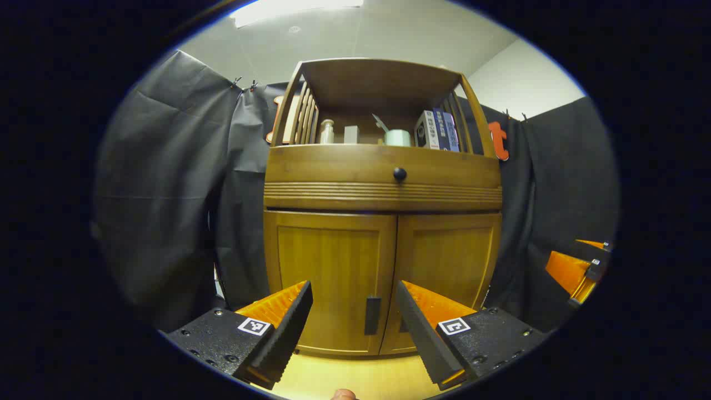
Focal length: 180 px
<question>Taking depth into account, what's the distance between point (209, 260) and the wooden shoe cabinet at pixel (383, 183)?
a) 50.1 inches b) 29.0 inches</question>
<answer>b</answer>
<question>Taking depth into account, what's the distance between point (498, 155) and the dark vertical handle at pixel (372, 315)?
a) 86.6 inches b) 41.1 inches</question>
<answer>b</answer>
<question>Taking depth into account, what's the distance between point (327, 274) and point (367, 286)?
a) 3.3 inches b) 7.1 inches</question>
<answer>a</answer>
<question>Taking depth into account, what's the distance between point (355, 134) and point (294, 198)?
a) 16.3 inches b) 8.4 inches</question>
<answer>a</answer>
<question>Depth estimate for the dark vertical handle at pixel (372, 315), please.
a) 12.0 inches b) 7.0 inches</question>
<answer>a</answer>
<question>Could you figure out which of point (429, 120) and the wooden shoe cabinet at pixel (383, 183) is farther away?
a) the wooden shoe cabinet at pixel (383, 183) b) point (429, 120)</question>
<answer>b</answer>
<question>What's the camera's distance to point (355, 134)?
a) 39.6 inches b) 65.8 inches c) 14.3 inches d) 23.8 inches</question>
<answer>d</answer>
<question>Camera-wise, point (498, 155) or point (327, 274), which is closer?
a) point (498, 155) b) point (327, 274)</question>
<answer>b</answer>
